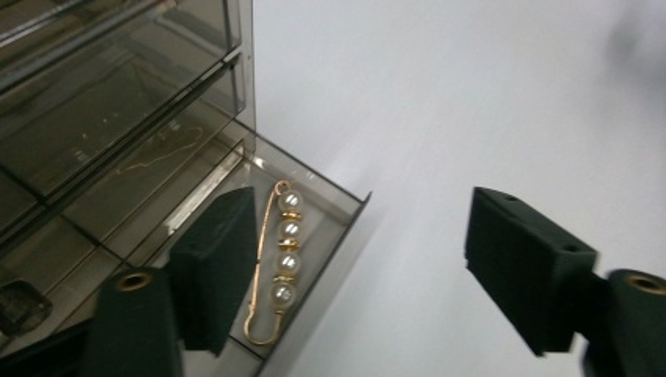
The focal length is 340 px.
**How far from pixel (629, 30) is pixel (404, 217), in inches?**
12.7 inches

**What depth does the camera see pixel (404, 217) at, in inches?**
7.3 inches

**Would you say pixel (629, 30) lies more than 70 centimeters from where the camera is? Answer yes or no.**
no

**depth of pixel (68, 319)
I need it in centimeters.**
12.2 centimeters

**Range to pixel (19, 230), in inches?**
3.3 inches

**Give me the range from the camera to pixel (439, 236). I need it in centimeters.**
18.5 centimeters

